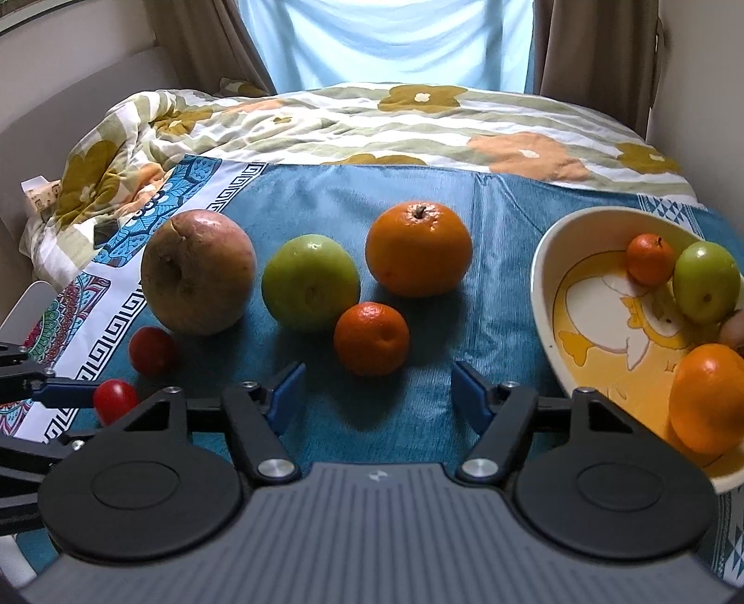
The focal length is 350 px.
Q: Estimate how far from the lens the small mandarin is. (Unit: centimetres)
A: Approximately 15.7 cm
Q: open gripper how much for the small mandarin in centimetres?
A: Approximately 3.6 cm
Q: How far is the flowered quilt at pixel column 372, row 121 away from the small mandarin at pixel column 371, row 338 in centimetres?
A: Approximately 91.3 cm
Q: At what distance from the camera does the flowered quilt appear in centimetres?
A: Approximately 92.0 cm
